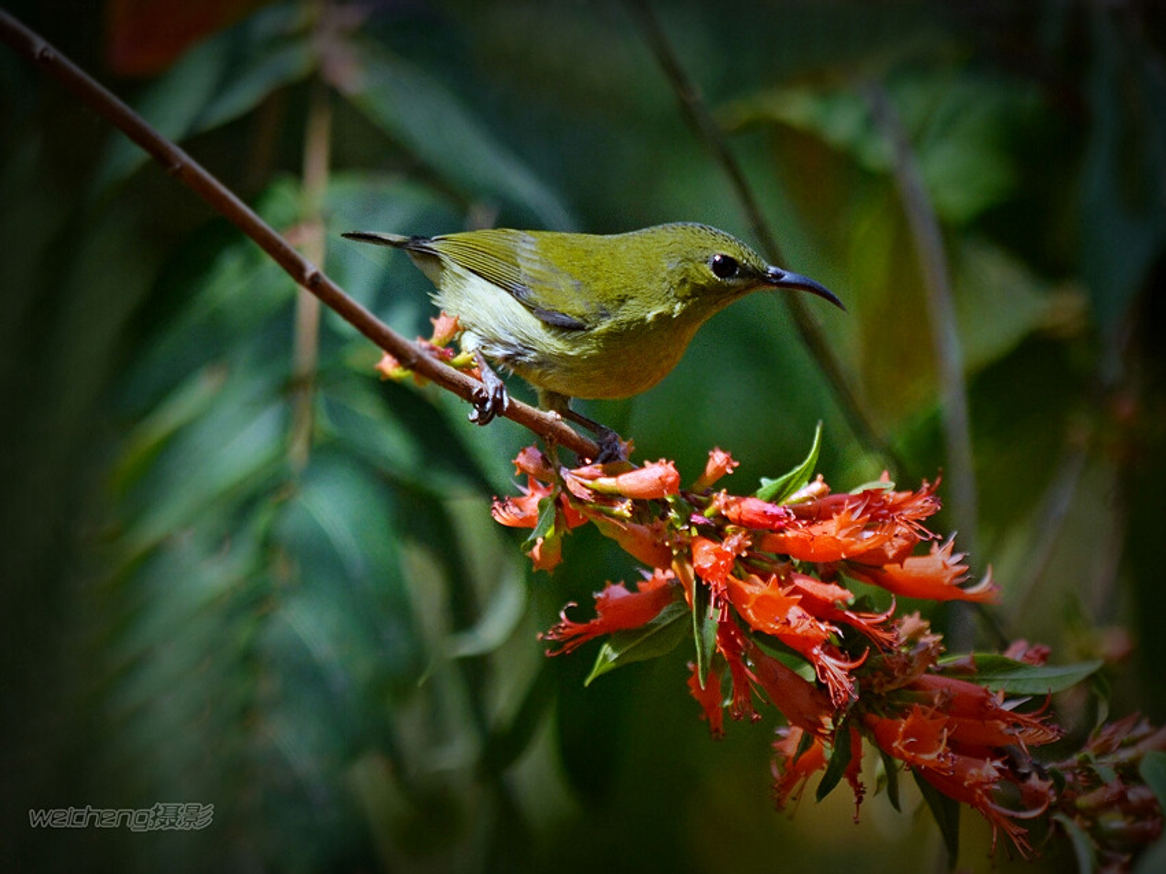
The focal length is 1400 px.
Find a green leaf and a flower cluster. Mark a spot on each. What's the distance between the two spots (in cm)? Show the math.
Green leaf: at (1024, 674), depth ≈ 26.3 cm
Flower cluster: at (805, 623), depth ≈ 24.7 cm
Gap across the image ≈ 4.5 cm
Depth gap = 26.3 − 24.7 = 1.6 cm
Total distance = √(gap across the image² + depth gap²) = √(4.5² + 1.6²) = 4.8 cm
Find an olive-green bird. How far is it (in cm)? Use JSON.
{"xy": [583, 305], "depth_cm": 28.4}
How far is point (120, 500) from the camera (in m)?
0.343
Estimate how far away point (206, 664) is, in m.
0.316
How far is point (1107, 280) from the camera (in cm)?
42.4
